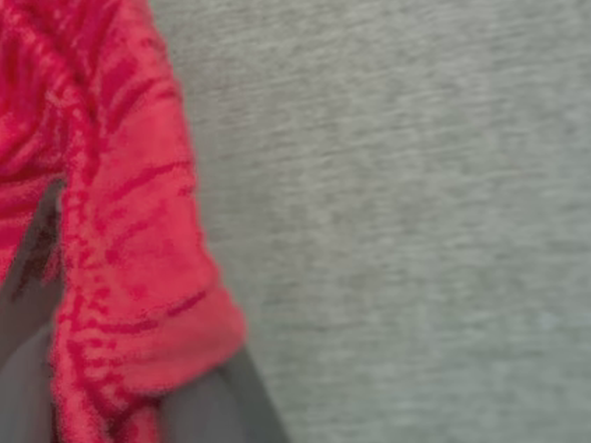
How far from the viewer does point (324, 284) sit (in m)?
0.101

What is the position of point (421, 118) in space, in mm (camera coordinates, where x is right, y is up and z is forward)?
(18, 16, 113)

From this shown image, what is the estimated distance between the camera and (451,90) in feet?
0.378

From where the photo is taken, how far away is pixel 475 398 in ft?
0.312

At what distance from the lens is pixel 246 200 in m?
0.107

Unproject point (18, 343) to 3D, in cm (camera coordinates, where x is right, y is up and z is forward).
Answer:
(-2.9, -1.4, 7.2)

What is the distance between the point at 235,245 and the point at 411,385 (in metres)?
0.029

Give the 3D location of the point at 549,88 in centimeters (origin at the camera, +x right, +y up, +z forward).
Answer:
(3.6, 2.0, 11.4)

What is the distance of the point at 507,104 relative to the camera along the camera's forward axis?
4.47 inches

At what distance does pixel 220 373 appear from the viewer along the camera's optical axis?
73mm

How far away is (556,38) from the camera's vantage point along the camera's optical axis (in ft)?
0.390

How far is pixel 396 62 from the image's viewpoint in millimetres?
118

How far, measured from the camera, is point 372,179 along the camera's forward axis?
108 millimetres
